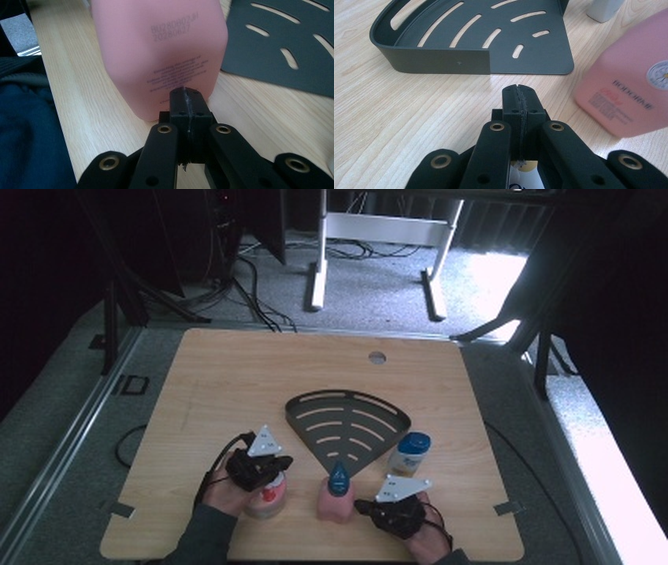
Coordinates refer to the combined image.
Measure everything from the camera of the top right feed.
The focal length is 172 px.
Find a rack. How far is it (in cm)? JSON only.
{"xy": [480, 43], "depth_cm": 22.0}
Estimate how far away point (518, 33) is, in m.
0.230
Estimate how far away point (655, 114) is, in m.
0.122
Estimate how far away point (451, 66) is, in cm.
18.5
